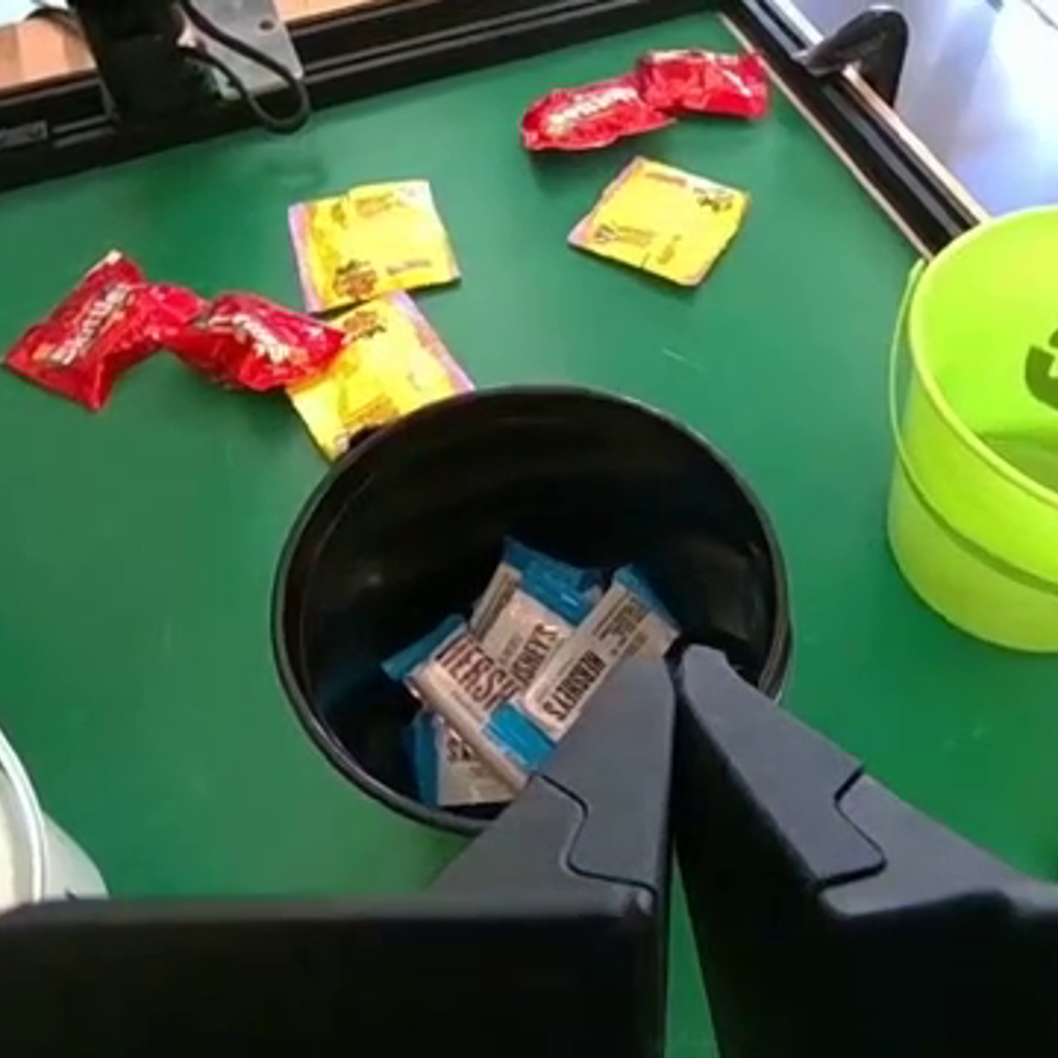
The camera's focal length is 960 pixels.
(1) What's the z-distance of the yellow packet at (665, 218) from the camera? Answer in a sentence.
Solution: Its depth is about 20.3 in.
(2) Would the yellow packet at (665, 218) make it through a 1.5 in-wide passage? (Y/N)
Solution: N.
